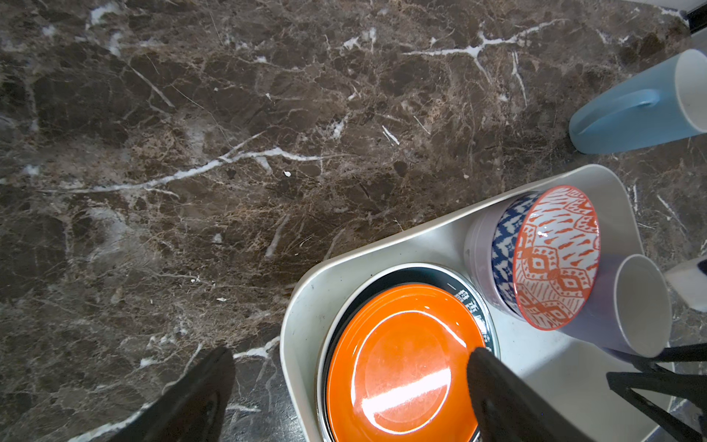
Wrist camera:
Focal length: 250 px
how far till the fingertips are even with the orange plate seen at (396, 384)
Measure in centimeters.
About 7.1 cm

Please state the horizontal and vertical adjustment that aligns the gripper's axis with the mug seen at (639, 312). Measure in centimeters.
Right: 29.8 cm; down: 10.4 cm

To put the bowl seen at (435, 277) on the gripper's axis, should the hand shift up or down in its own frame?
Down

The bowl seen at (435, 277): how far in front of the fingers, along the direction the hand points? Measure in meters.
About 0.127 m

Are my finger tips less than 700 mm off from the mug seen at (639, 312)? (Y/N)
Y

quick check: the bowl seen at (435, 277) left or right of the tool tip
Right

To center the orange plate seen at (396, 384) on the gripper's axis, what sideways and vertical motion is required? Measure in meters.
Right: 0.041 m; down: 0.126 m

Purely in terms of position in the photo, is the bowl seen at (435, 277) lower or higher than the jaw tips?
Higher

